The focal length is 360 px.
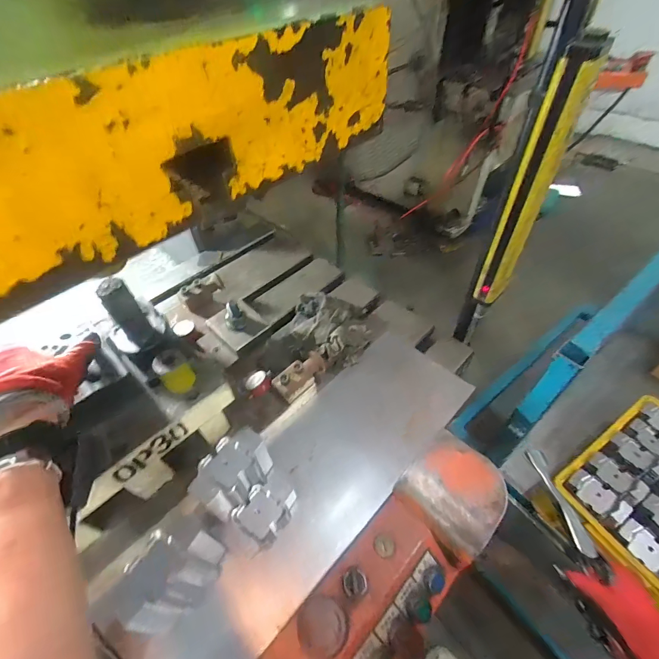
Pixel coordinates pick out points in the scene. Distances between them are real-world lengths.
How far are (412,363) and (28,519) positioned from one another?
21.63 inches

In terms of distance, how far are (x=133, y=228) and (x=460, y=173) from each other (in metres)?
2.08

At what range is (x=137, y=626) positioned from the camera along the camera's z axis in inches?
14.78

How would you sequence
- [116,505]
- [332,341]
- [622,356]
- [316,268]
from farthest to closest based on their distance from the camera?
[622,356], [316,268], [332,341], [116,505]

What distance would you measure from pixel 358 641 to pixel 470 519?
0.654ft

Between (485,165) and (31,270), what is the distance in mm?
2015

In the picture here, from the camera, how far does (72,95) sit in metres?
0.14

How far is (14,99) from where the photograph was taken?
13.0 centimetres

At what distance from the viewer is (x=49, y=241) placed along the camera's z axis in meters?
0.16

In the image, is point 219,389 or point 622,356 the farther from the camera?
point 622,356

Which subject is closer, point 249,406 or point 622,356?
point 249,406

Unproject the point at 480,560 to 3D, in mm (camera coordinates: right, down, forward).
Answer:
(457, 699, 1077)

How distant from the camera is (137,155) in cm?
17.0

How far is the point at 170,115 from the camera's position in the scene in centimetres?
17.1

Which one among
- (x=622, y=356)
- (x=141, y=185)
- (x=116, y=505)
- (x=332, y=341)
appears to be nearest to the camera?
(x=141, y=185)

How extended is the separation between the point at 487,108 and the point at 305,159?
71.73 inches

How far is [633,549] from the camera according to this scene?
1.891 ft

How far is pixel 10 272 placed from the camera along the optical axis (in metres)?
0.16

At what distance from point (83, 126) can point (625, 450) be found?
0.91 m

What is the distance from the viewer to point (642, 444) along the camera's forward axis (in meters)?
0.69

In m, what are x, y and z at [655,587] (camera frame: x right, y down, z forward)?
(0.507, 0.401, 0.553)

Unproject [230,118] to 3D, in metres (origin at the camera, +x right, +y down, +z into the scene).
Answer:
(-0.054, -0.114, 0.193)

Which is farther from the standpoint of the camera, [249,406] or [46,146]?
[249,406]
